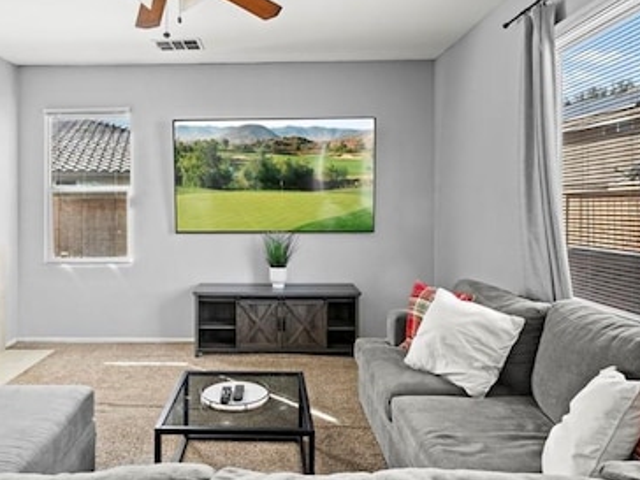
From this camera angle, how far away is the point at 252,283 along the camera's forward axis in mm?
5286

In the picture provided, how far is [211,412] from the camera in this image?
2.49 m

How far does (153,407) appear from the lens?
11.6 feet

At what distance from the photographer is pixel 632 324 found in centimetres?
228

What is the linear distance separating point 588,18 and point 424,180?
2.55m

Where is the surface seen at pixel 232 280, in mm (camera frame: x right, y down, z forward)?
(-827, 376, 5304)

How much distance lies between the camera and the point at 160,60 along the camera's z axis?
16.4ft

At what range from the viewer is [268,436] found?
2.27 m

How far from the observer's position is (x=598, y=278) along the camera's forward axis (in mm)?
3029

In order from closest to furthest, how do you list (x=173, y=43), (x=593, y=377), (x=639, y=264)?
(x=593, y=377) < (x=639, y=264) < (x=173, y=43)

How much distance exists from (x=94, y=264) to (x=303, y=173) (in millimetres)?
2139

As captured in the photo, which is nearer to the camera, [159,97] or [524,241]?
[524,241]

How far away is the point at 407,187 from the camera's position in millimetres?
5398

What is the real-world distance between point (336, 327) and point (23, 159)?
328 cm

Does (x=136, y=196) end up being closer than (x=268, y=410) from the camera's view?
No

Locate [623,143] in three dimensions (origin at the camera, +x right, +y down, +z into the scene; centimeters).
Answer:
(137, -45, 277)

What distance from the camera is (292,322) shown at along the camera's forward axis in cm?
490

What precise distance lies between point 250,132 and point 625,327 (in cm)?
369

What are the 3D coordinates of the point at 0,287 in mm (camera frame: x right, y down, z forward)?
(-2784, 415, 4722)

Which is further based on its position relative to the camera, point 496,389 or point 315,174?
point 315,174

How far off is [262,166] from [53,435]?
359 cm

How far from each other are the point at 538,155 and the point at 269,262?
2.63 metres

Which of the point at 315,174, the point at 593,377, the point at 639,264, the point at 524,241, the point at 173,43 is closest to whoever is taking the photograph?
the point at 593,377
